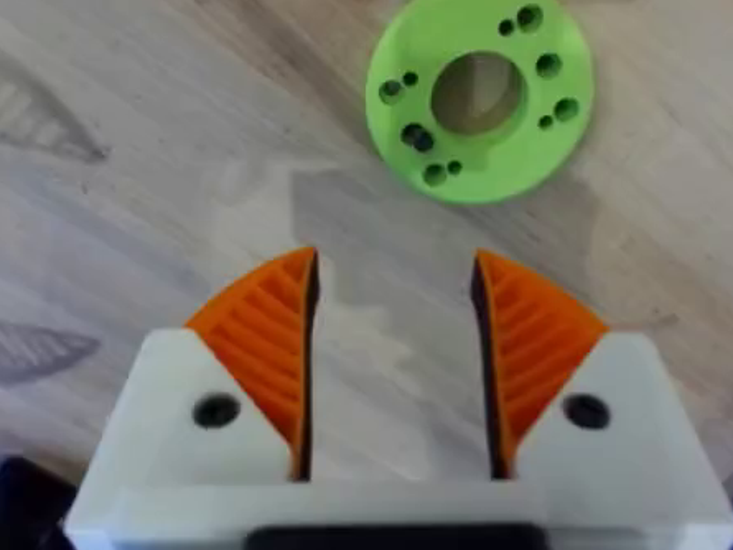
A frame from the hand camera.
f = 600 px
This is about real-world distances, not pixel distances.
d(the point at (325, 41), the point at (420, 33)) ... 0.043 m
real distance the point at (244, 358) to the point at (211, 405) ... 0.019 m
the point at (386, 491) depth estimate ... 0.110 m
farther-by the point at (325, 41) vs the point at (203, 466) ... 0.123 m
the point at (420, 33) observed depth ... 0.222 m
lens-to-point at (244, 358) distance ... 0.161 m
